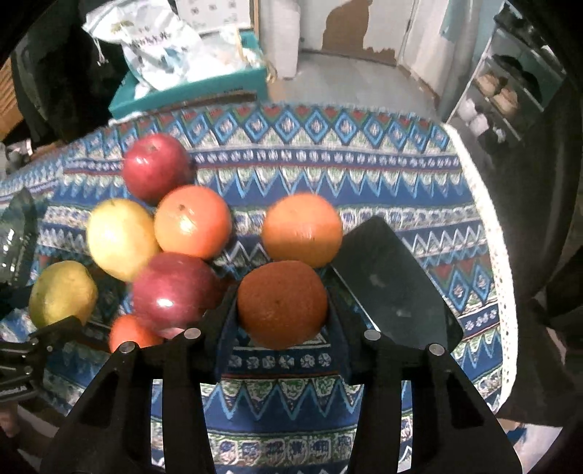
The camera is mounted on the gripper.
Camera distance of the black flat plate located at [394, 288]?
Roughly 178 mm.
Camera distance of point [136, 74]?
Roughly 342 mm.
Camera distance of point [427, 143]?
Roughly 239 mm.
Camera distance of point [160, 300]?
Roughly 119 mm.
Camera distance of point [124, 333]?
Roughly 127 mm.
Camera distance of point [218, 143]?
Roughly 238 mm.
Between point [403, 181] and point [191, 60], which is nearer the lens?
Looks like point [403, 181].
